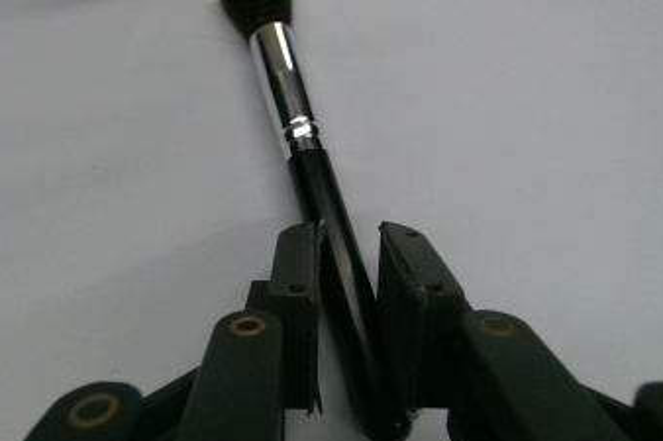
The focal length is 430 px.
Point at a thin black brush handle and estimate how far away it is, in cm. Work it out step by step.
Pixel: (352, 308)
Opposite edges: (326, 304), (372, 291)
Span in pixels = sqrt((372 - 326)**2 + (304 - 291)**2) = 48 px
Physical span ~ 1.0 cm
Distance from the camera = focal length * physical span / span in pixels = 430 * 1.0 / 48 = 9.0 cm
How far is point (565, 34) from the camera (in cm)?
15.0
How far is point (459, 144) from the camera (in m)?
0.129
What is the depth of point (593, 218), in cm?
12.1
